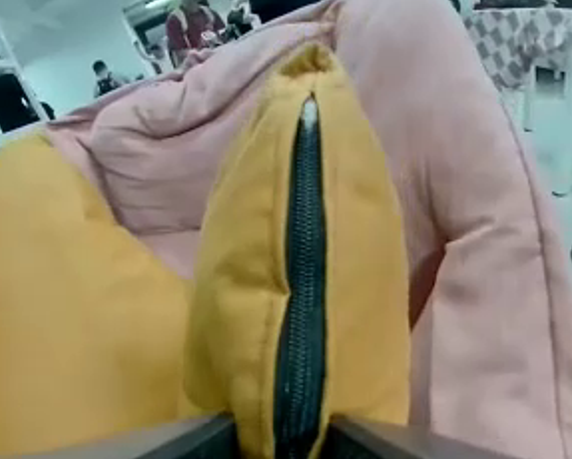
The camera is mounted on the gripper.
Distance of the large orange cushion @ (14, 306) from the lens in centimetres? Approx. 21.5 centimeters
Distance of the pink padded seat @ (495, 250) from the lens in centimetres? Approx. 19.0 centimeters
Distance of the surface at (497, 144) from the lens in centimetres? Approx. 20.0 centimeters
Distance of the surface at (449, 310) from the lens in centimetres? Approx. 20.9 centimeters
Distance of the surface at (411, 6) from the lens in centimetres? Approx. 26.1 centimeters
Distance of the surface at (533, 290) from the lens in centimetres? Approx. 16.8 centimeters
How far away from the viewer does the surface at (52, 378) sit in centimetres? Approx. 20.1 centimeters
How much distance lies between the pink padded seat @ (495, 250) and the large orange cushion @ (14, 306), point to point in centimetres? Approx. 40.5 centimeters
